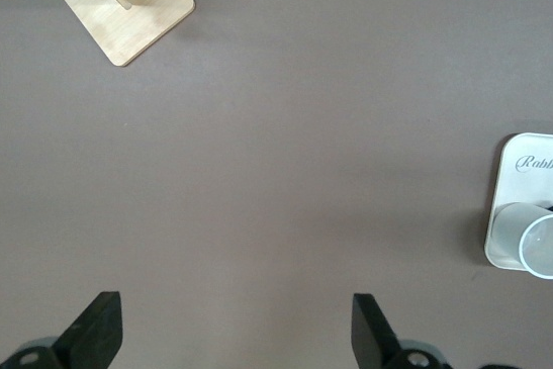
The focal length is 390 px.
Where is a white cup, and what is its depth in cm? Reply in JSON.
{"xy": [542, 238], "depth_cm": 62.2}
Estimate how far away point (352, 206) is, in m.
0.64
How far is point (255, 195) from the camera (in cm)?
64.3
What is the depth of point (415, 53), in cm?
59.7
